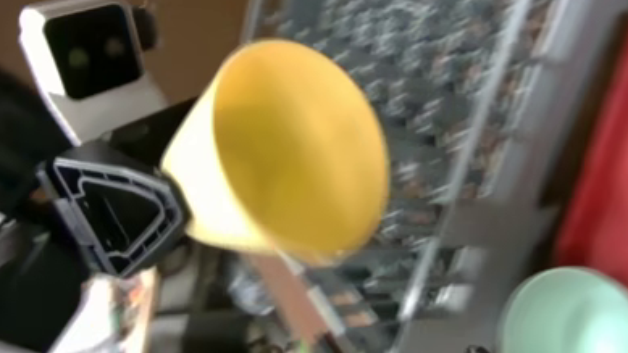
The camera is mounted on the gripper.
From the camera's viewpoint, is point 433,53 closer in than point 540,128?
no
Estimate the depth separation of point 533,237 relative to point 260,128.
approx. 6.8 inches
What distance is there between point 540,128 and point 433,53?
approx. 7.0 inches
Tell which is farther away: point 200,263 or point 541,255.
point 200,263
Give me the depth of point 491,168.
approx. 13.7 inches
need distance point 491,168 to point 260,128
approx. 7.9 inches
